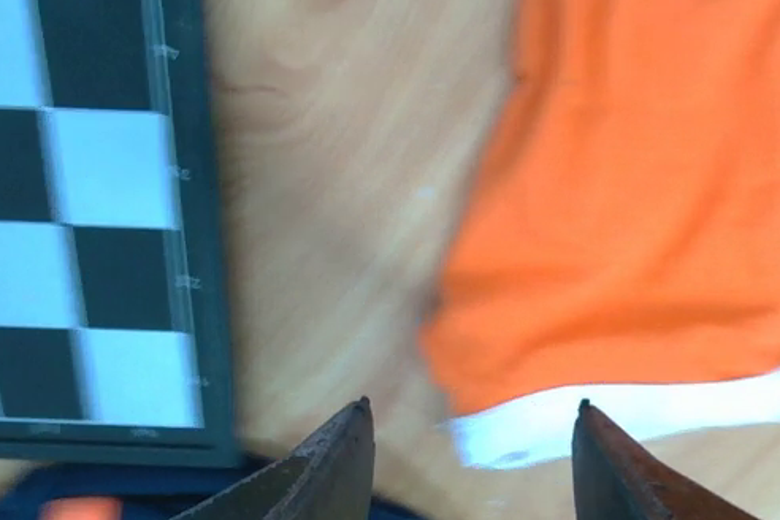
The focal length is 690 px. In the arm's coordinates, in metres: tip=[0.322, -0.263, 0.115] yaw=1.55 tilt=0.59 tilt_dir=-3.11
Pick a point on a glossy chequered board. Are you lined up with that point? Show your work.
Glossy chequered board: pixel (5, 211)
Spot straight below the gripper: (482, 303)
Error right in the image: about -0.153 m
Error up in the image: about 0.033 m
Image right, in the arm's axes = (cos(yaw), sin(yaw)) = (cos(1.55), sin(1.55)) = (0.021, 1.000)
Image up, in the arm's axes = (-sin(yaw), cos(yaw)) = (-1.000, 0.021)
Move = error right * image right + error up * image up = -0.153 * (0.021, 1.000) + 0.033 * (-1.000, 0.021) = (-0.036, -0.152) m
Target = tip + move = (0.322, -0.263) + (-0.036, -0.152) = (0.286, -0.415) m
Distance to move = sqrt((-0.036)^2 + (-0.152)^2) = 0.156 m
Lined up (within 0.02 m)? 0.156 >= 0.02, so no
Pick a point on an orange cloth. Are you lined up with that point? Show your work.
Orange cloth: pixel (753, 194)
Spot straight below the gripper: (482, 303)
Error right in the image: about 0.089 m
Error up in the image: about 0.040 m
Image right, in the arm's axes = (cos(yaw), sin(yaw)) = (cos(1.55), sin(1.55)) = (0.021, 1.000)
Image up, in the arm's axes = (-sin(yaw), cos(yaw)) = (-1.000, 0.021)
Move = error right * image right + error up * image up = 0.089 * (0.021, 1.000) + 0.040 * (-1.000, 0.021) = (-0.038, 0.090) m
Target = tip + move = (0.322, -0.263) + (-0.038, 0.090) = (0.284, -0.173) m
Distance to move = sqrt((-0.038)^2 + 0.090^2) = 0.098 m
Lined up (within 0.02 m)? 0.098 >= 0.02, so no
